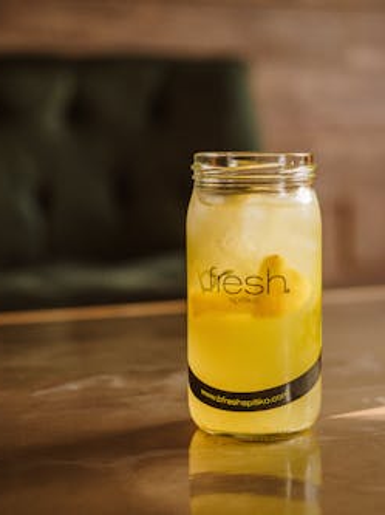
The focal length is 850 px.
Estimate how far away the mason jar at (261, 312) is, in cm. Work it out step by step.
Edge pixels: (254, 152), (252, 437)
Actual size ≈ 20.6 cm
Apparent size = √((254 − 252)² + (437 − 152)²) = 285 px
Depth = focal length × actual size ÷ apparent size = 850 × 20.6 ÷ 285 = 61.4 cm
